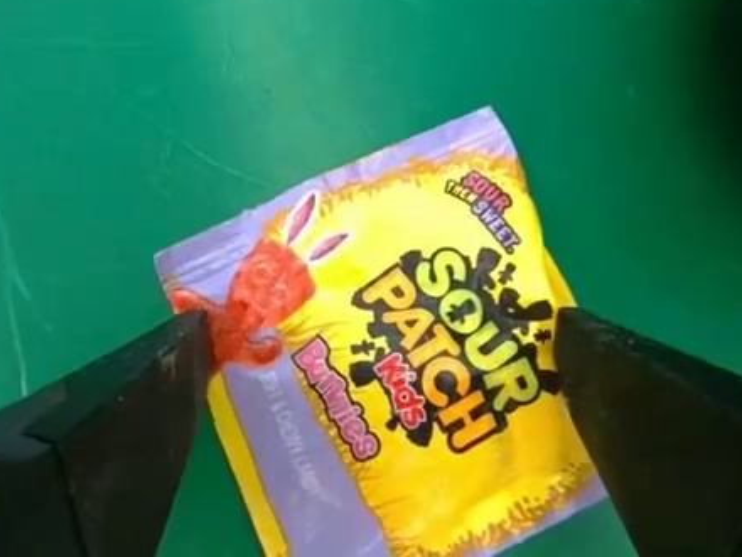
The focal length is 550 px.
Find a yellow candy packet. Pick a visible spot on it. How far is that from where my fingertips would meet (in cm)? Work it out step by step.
Where the fingertips would meet: at (379, 343), depth ≈ 10.9 cm
Yellow candy packet: at (380, 287), depth ≈ 10.8 cm
Ahead = object depth - fingertip depth = 10.8 - 10.9 = -0.1 cm
Right of the fingertips ≈ 0.0 cm
Down from the fingertips ≈ -1.1 cm
Straight-line distance = √(ahead² + right² + down²) = √((-0.1)² + 0.0² + (-1.1)²) = 1.1 cm
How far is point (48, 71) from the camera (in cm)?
11.2
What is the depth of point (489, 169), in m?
0.116
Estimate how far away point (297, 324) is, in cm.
10.6
